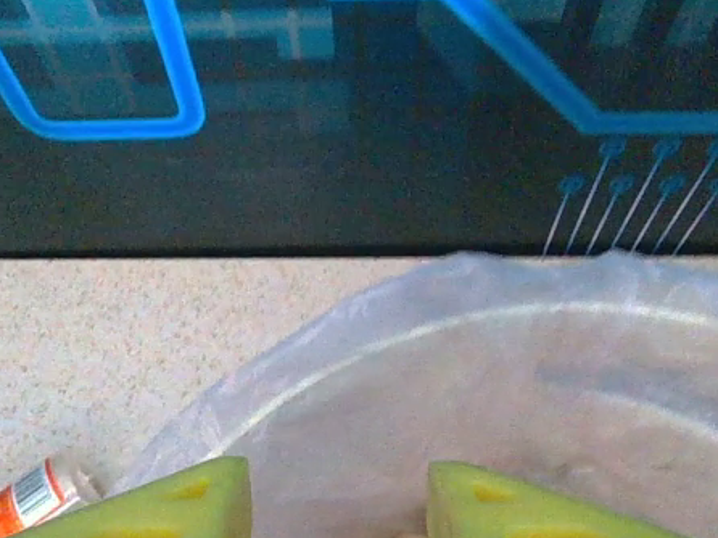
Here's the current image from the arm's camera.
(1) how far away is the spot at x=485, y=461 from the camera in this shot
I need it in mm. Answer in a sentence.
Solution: The spot at x=485, y=461 lies at roughly 255 mm from the camera.
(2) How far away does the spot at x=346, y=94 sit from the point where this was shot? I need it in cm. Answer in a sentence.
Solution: The range from the camera to the spot at x=346, y=94 is 40.0 cm.
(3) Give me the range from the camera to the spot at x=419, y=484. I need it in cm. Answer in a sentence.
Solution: The depth of the spot at x=419, y=484 is 26.1 cm.
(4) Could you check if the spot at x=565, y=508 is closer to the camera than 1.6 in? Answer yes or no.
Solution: no
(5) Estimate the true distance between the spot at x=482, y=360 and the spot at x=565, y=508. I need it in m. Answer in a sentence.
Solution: Measured in 3D, the distance from the spot at x=482, y=360 to the spot at x=565, y=508 is 0.116 m.
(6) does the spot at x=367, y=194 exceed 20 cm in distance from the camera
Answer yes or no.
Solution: yes
